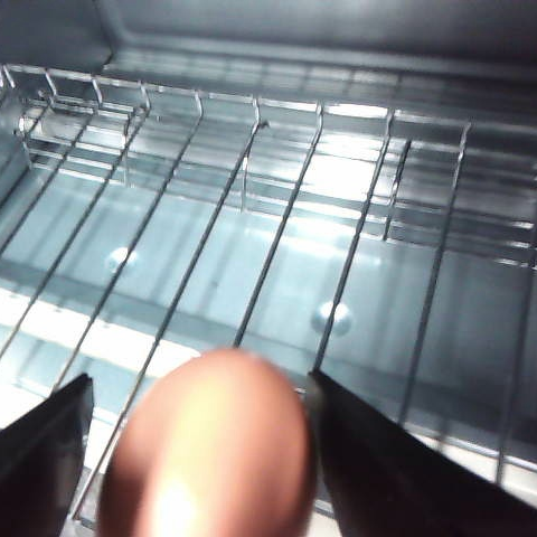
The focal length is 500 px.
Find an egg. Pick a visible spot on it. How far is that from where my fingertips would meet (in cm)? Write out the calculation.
Where the fingertips would meet: pixel (203, 388), depth ≈ 12.3 cm
Egg: pixel (210, 461), depth ≈ 9.1 cm
Ahead = object depth − fingertip depth = 9.1 − 12.3 = -3.2 cm
Right of the fingertips ≈ 0.1 cm
Down from the fingertips ≈ 0.6 cm
Total distance = √(ahead² + right² + down²) = √((-3.2)² + 0.1² + 0.6²) = 3.3 cm
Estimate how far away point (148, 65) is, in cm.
31.1
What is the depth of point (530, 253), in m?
0.20
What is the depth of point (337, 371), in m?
0.20
